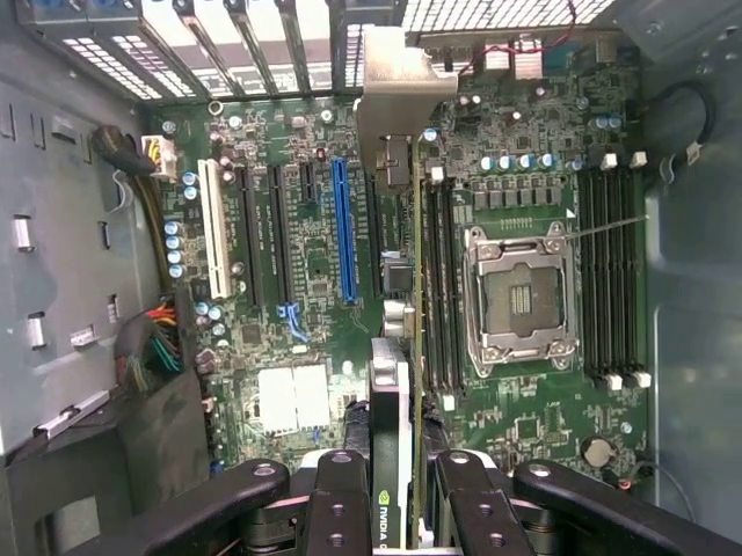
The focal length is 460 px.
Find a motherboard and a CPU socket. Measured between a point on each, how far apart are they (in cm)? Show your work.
Motherboard: at (314, 312), depth ≈ 30.3 cm
CPU socket: at (517, 294), depth ≈ 30.9 cm
Difference in the image plane ≈ 13.7 cm
Depth difference = 30.9 - 30.3 = 0.6 cm
Distance = sqrt(difference in the image plane^2 + depth difference^2) = sqrt(13.7^2 + 0.6^2) = 13.7 cm
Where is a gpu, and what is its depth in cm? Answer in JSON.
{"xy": [393, 400], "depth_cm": 13.0}
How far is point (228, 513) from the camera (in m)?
0.086
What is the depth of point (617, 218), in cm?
30.7
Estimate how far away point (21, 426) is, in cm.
16.4
